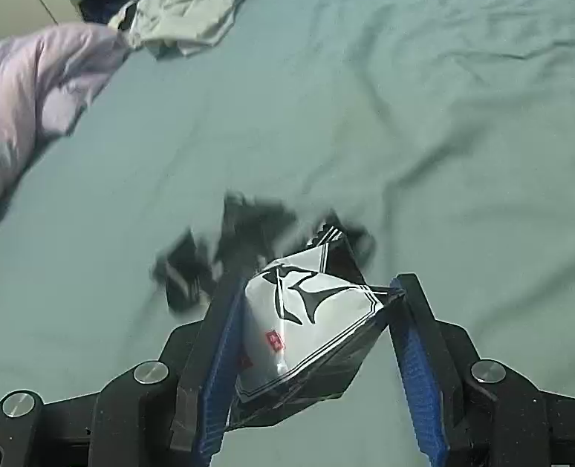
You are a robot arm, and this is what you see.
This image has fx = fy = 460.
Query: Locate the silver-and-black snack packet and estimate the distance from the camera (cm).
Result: (304,327), 10.8 centimeters
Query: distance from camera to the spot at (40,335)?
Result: 42.4 centimeters.
